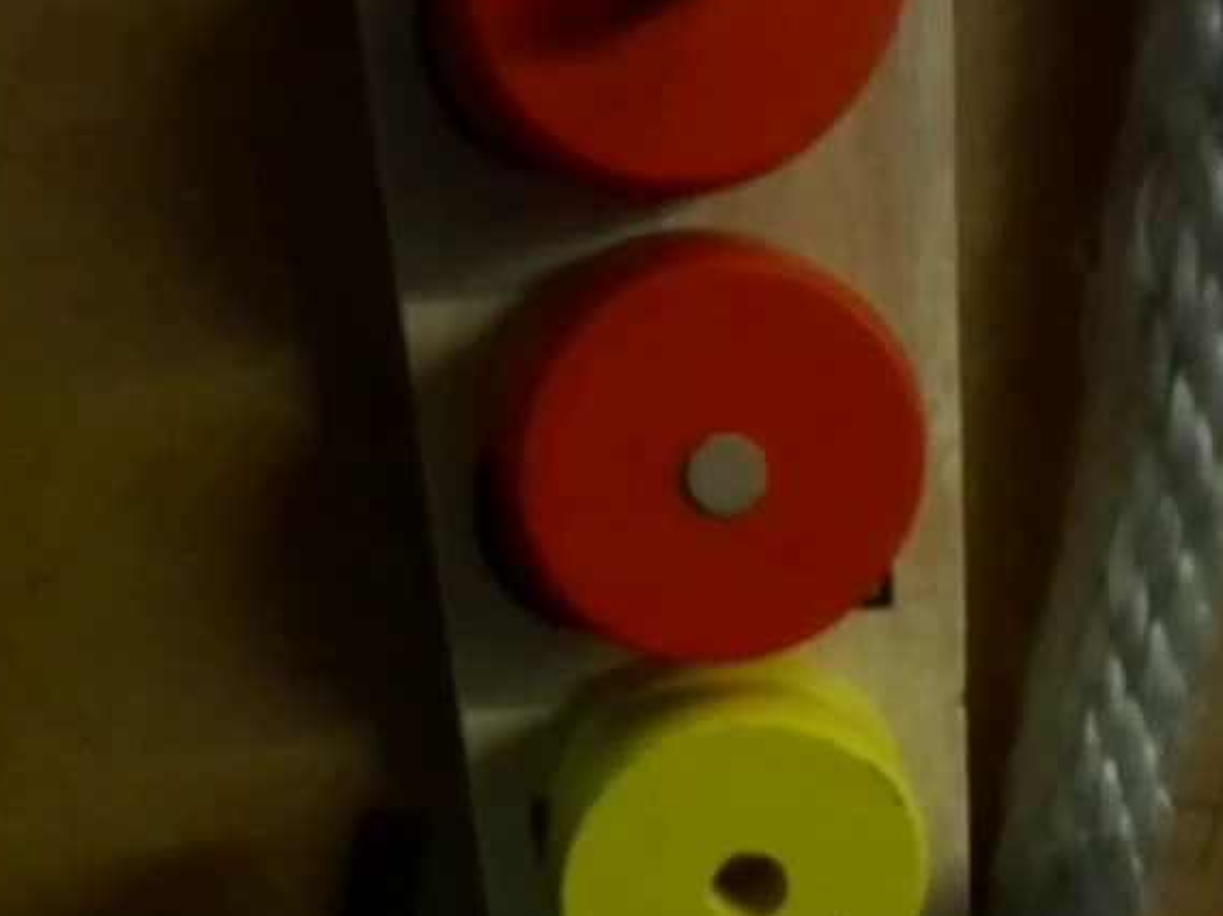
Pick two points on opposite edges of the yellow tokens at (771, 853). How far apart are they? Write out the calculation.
Physical size ~ 3.7 cm
Opposite edges: (544, 875), (925, 839)
Size in pixels = sqrt((925 - 544)**2 + (875 - 839)**2) = 383 px
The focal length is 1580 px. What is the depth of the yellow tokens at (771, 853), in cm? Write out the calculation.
Distance from the camera = focal length * physical size / size in pixels = 1580 * 3.7 / 383 = 15.3 cm
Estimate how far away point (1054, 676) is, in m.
0.170
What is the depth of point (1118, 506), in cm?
16.1
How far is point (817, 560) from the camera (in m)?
0.140
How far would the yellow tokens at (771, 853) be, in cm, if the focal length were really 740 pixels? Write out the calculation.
Distance from the camera = focal length * physical size / size in pixels = 740 * 3.7 / 383 = 7.1 cm
